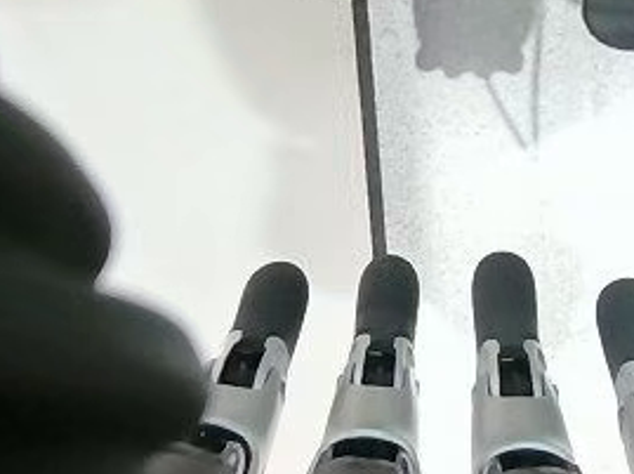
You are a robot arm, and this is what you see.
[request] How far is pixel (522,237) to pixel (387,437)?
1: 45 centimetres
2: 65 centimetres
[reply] 1: 45 centimetres
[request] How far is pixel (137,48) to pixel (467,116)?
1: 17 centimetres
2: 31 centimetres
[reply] 2: 31 centimetres
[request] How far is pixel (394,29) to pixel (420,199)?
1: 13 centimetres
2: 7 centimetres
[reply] 1: 13 centimetres
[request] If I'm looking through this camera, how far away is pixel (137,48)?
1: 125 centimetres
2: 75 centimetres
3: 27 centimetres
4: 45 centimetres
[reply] 3: 27 centimetres
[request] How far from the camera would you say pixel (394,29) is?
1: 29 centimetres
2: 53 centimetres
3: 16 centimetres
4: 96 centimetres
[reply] 2: 53 centimetres
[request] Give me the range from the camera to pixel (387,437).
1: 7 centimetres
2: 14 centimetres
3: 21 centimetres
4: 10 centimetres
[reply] 4: 10 centimetres
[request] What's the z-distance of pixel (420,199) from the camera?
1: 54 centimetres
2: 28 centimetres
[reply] 1: 54 centimetres
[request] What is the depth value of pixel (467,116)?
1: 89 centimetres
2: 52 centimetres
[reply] 2: 52 centimetres
